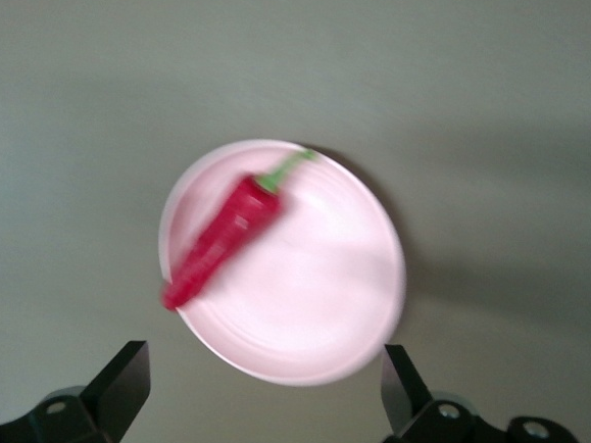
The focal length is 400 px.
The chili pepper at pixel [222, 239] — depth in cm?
29.8 cm
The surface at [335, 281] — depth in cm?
31.4 cm
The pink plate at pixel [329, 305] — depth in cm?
32.0 cm
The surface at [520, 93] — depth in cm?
25.3 cm
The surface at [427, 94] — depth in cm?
26.9 cm
